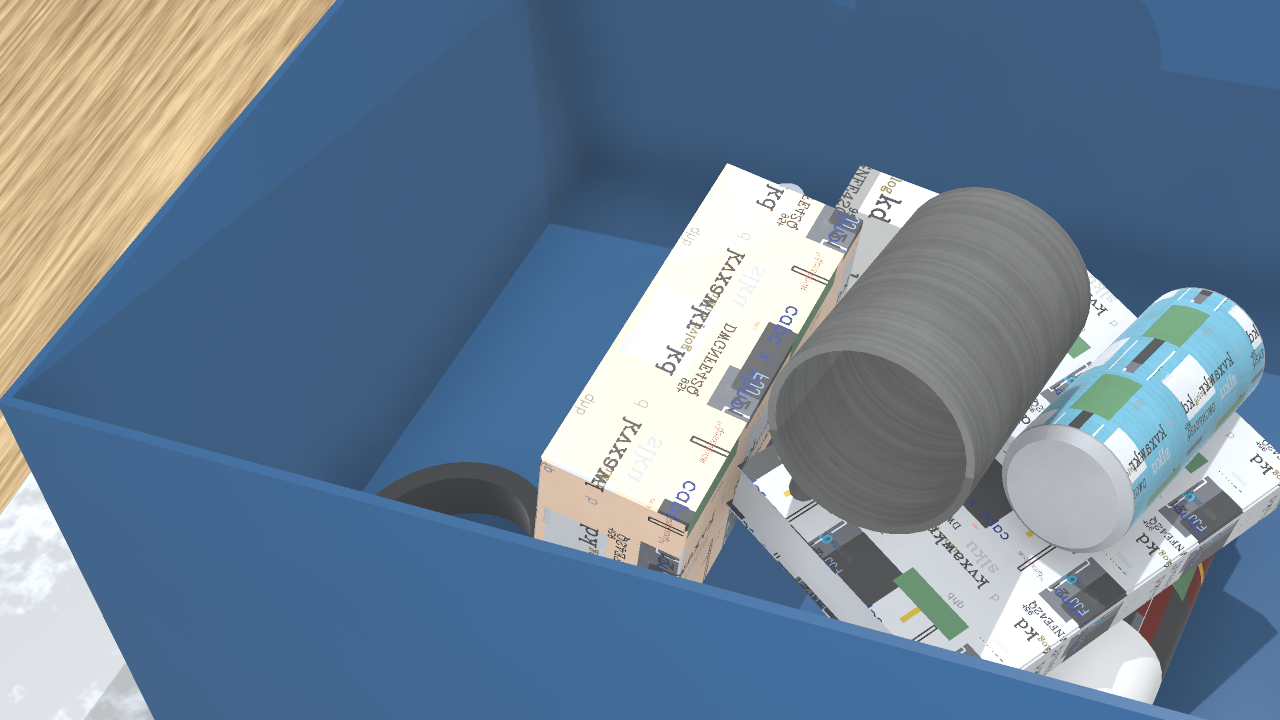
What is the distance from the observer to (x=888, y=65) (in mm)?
1164

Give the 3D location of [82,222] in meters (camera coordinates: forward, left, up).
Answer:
(2.359, 0.522, 0.129)

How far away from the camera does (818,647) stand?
2.615 ft

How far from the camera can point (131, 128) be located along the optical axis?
2.450m

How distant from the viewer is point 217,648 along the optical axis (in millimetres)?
987

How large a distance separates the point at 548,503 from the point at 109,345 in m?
0.184

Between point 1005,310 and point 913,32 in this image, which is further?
point 913,32

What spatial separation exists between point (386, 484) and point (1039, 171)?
33.6cm

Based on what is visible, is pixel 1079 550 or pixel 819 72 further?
pixel 819 72

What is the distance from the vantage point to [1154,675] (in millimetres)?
970

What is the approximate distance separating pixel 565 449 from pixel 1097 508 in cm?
19.5

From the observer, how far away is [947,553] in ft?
3.078

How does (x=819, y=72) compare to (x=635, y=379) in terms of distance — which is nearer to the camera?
(x=635, y=379)

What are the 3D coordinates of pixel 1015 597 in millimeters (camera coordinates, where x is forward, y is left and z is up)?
(931, -139, -88)

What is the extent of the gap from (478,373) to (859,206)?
0.209 meters

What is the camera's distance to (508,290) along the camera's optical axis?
4.097 ft

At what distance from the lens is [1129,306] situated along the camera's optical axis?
1.170 metres
